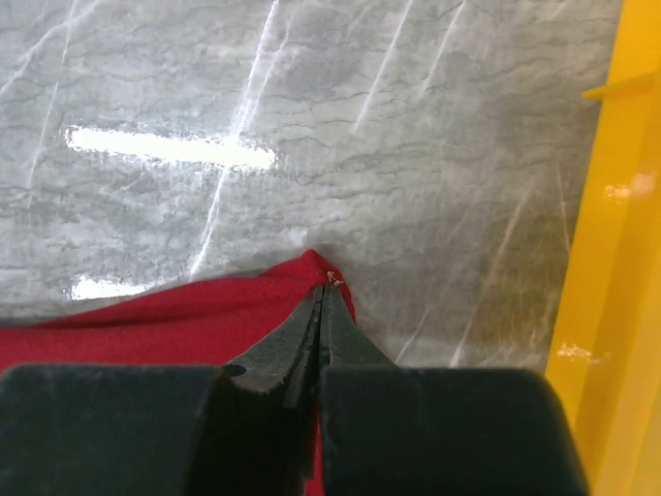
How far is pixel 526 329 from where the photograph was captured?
16.6 cm

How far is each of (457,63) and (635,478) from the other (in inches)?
5.44

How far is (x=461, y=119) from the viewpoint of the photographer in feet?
0.489

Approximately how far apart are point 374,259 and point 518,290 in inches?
2.33

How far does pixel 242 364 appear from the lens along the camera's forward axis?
8.0 centimetres

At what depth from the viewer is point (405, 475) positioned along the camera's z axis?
0.095 feet

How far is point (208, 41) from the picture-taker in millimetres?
150

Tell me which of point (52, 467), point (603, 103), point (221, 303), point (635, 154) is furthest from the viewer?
point (221, 303)

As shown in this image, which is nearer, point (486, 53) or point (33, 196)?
point (486, 53)

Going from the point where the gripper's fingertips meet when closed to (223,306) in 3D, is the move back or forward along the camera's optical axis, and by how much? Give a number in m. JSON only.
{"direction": "forward", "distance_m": 0.020}

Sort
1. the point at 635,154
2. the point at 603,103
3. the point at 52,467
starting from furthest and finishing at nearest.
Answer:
the point at 603,103, the point at 635,154, the point at 52,467

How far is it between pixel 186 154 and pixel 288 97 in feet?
0.153

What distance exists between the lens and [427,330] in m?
0.169

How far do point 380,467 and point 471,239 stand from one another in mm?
140

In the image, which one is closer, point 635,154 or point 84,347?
point 635,154

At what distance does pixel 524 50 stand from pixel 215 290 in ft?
0.488

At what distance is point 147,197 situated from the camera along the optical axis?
0.165 metres

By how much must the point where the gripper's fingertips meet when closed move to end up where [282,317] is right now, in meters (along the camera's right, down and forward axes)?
(-0.018, 0.011, 0.019)

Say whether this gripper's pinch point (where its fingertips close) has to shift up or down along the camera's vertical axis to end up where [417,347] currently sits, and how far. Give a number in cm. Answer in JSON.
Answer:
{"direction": "down", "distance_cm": 2.4}

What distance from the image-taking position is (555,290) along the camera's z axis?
161 millimetres

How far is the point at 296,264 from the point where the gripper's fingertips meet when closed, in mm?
23

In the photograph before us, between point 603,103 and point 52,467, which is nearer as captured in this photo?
point 52,467

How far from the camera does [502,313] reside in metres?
0.165

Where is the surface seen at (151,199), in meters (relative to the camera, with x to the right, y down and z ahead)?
(-0.077, -0.019, 0.165)

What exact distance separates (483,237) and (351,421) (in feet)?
0.459

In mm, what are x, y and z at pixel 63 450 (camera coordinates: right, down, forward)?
(-21, 15, 30)

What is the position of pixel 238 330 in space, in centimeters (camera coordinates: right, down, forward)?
(-4.2, 3.6, 17.1)
